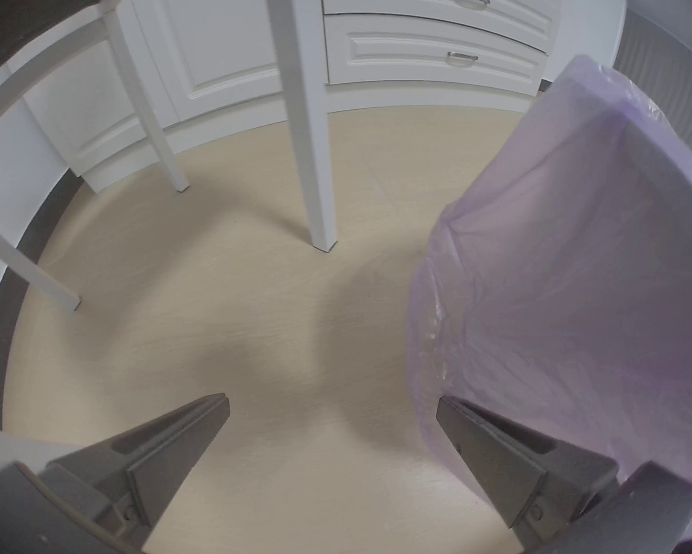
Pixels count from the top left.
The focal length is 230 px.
* **the point at (142, 161) distance from lens:** 0.487 m
* **the point at (189, 169) or the point at (243, 228) farther away:** the point at (189, 169)
* **the point at (423, 232) vs the point at (272, 302) closest:** the point at (272, 302)
* **range to the point at (210, 175):** 0.437 m
